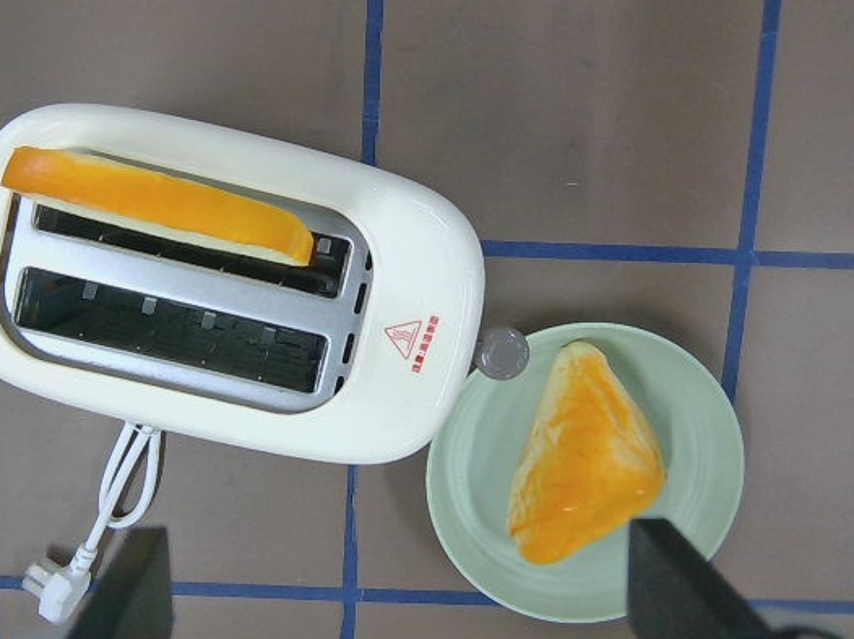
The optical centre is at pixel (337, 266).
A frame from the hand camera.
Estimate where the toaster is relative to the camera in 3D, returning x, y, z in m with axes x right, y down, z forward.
(-0.002, 0.039, 0.319)
